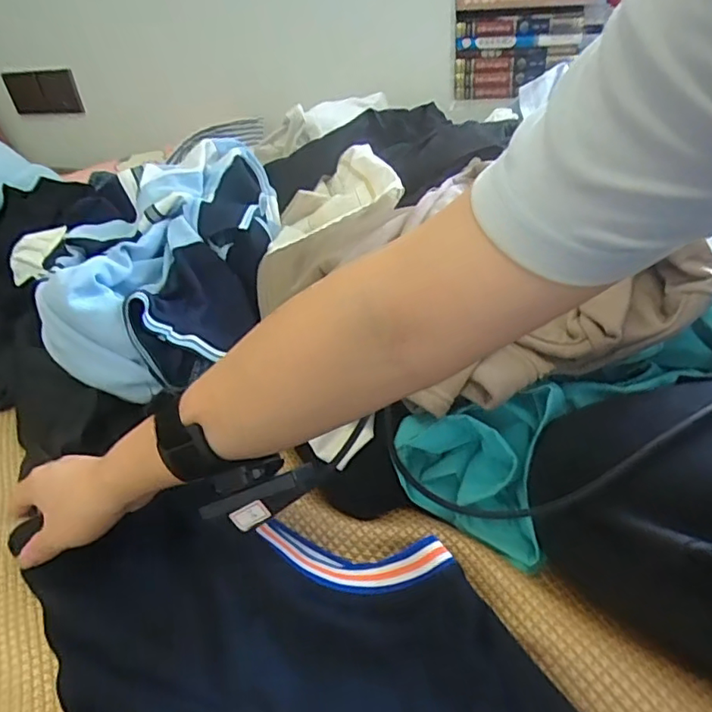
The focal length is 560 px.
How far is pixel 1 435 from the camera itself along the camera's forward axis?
1.764 feet

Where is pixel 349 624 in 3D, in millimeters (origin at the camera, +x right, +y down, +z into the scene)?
(-4, 170, 358)

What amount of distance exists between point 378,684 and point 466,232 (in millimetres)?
264

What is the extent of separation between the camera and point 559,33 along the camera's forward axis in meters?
1.015

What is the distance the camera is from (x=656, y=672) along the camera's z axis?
0.311 metres

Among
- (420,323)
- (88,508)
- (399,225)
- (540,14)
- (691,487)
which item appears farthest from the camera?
(540,14)

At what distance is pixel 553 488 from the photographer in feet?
1.126

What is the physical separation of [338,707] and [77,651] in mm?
165

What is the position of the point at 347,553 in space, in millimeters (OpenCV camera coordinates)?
(-6, 143, 410)

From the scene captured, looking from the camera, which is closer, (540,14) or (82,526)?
(82,526)

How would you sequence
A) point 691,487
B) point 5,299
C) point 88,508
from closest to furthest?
point 691,487, point 88,508, point 5,299

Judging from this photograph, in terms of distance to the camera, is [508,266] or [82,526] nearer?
[508,266]

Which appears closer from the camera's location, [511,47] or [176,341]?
[176,341]

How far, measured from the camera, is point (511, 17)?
1008 mm

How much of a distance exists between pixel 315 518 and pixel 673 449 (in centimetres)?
24.3

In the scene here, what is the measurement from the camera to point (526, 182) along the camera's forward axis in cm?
21.3

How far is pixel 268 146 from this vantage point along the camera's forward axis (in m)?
0.795

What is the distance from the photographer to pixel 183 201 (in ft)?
1.953

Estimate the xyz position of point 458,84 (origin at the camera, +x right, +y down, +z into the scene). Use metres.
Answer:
(0.199, -0.526, 1.092)

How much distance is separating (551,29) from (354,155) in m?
0.629

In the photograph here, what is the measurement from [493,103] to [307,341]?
1.001 meters

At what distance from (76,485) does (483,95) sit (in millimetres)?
1023

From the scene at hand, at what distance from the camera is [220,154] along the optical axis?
66.6 centimetres
